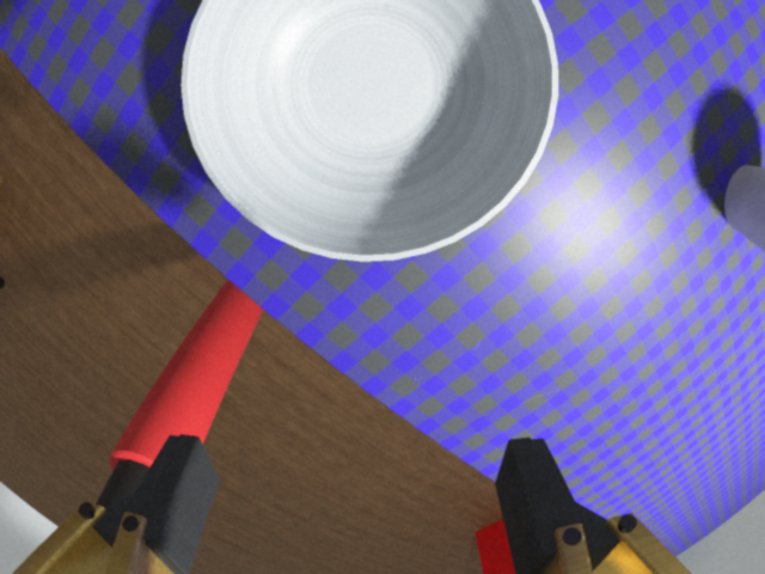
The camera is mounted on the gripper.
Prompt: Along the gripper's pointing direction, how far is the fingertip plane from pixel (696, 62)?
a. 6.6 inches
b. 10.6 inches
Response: a

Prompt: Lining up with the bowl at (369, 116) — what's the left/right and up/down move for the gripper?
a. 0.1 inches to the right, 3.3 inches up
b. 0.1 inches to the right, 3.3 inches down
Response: a

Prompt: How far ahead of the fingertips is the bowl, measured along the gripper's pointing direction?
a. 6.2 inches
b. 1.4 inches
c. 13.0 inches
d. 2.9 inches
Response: a

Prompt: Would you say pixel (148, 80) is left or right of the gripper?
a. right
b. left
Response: b

